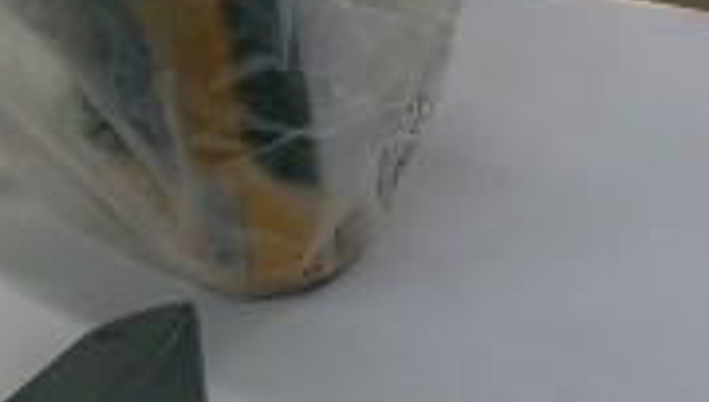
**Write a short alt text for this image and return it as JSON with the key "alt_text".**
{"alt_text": "Blurry close-up of an orange and dark item in a clear plastic bag on a pale surface, with a dark gripper finger nearby."}

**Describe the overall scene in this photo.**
A clear plastic bag holding something orange and dark-coloured rests on a plain, pale surface. A dark, angular gripper finger pokes in at the lower left. The picture is rather blurry.

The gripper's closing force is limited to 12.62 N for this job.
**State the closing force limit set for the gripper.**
The gripper's closing force limit is 12.62 N.

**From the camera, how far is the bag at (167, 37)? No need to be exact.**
approximately 0.24 metres

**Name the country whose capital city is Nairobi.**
Nairobi is the capital of Kenya.

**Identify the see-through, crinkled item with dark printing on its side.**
It is a clear plastic bag.

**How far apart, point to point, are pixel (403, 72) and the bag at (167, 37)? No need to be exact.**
approximately 0.07 metres

